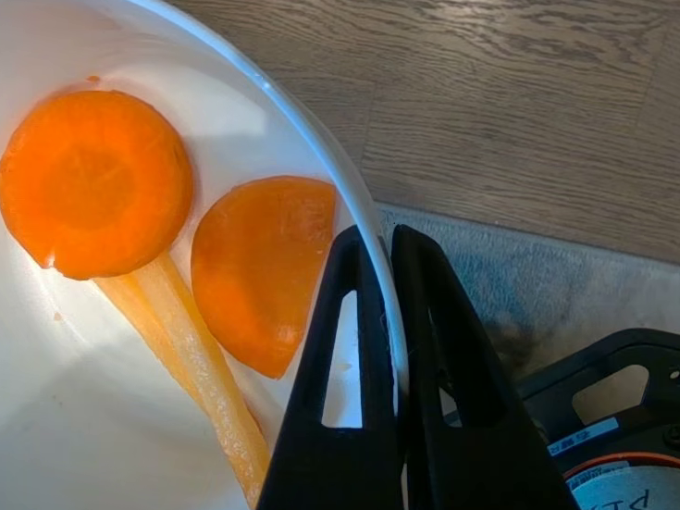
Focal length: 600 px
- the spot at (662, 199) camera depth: 703 millimetres
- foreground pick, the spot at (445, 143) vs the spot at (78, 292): the spot at (78, 292)
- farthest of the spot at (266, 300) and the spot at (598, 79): the spot at (598, 79)
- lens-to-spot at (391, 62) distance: 693 millimetres
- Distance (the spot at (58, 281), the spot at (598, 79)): 668 millimetres
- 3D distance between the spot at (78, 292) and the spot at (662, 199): 716 millimetres
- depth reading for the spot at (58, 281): 151 millimetres
